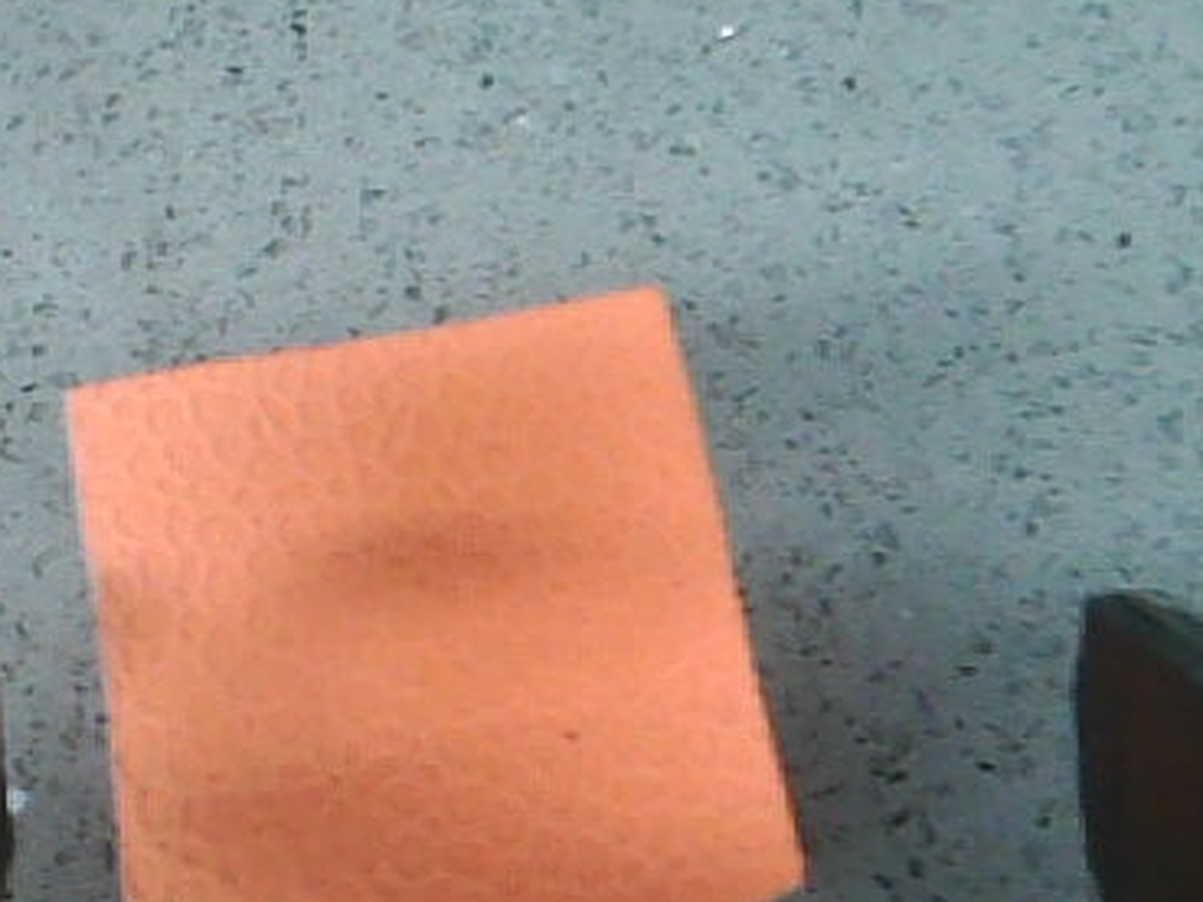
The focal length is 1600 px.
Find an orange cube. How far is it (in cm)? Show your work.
Position in the image: (439, 710)
Opposite edges: (113, 721), (735, 577)
Size in the image = sqrt((735 - 113)^2 + (721 - 577)^2) = 638 px
True size: about 5.7 cm
Depth = focal length * true size / size in the image = 1600 * 5.7 / 638 = 14.3 cm
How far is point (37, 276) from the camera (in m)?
0.223
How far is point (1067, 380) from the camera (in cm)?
22.6
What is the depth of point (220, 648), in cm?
14.1
